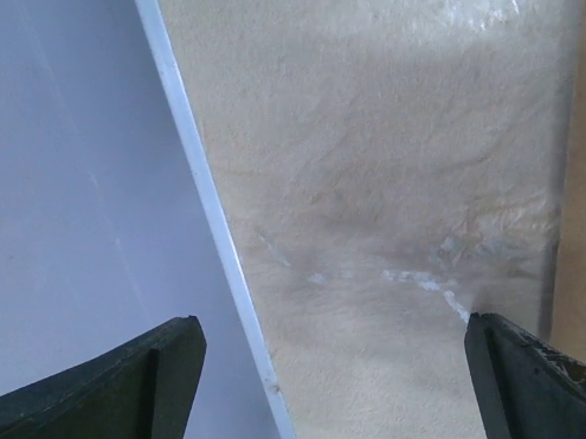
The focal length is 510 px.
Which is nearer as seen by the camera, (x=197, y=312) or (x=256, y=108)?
(x=256, y=108)

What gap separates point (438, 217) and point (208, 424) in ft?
0.47

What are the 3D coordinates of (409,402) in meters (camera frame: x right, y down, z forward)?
(0.040, 0.064, 0.170)

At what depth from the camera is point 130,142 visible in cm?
18.1

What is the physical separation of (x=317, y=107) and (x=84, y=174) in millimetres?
91

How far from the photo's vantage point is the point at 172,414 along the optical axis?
0.13 metres

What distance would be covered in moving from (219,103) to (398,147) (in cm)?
5.5

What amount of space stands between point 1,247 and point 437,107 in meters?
0.13

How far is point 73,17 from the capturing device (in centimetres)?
16.7

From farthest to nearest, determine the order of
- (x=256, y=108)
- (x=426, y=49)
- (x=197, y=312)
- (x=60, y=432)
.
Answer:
1. (x=197, y=312)
2. (x=256, y=108)
3. (x=426, y=49)
4. (x=60, y=432)

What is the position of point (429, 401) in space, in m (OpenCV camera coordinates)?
(0.046, 0.062, 0.166)

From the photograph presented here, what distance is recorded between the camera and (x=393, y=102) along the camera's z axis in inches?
5.05

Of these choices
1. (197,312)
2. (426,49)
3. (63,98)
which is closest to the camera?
(426,49)

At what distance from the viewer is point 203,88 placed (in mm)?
154

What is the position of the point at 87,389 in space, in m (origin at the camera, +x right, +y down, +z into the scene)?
(-0.035, 0.030, 0.093)

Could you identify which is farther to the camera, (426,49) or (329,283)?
(329,283)

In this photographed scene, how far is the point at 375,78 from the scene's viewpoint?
128 mm

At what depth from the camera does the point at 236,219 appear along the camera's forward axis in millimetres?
170

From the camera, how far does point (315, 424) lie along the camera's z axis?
19.7cm

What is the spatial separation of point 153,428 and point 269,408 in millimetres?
102

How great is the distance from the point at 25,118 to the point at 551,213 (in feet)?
0.51

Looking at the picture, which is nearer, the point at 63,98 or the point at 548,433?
the point at 548,433

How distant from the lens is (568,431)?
78mm
